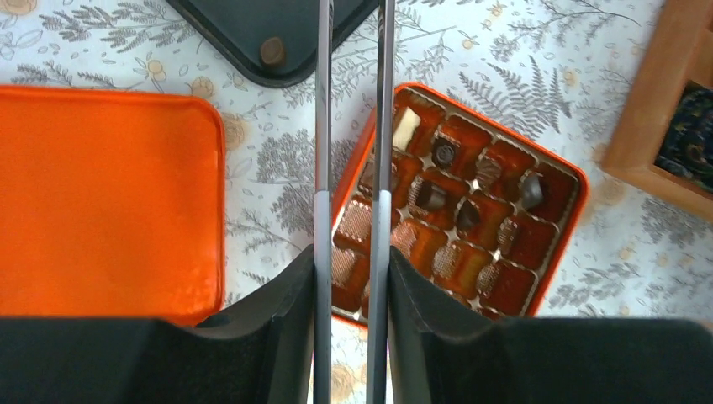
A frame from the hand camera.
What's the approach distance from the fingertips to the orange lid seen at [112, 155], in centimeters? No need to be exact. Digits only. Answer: 13
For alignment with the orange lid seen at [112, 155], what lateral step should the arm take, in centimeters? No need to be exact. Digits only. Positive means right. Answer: -19
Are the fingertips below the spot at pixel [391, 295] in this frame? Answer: no
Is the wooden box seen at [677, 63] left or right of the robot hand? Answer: right
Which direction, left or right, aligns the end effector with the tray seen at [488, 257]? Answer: right
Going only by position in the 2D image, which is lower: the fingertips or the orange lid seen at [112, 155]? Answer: the fingertips
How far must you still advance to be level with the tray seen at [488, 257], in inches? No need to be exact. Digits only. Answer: 3
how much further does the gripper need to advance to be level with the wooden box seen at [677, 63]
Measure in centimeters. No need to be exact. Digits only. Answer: 22
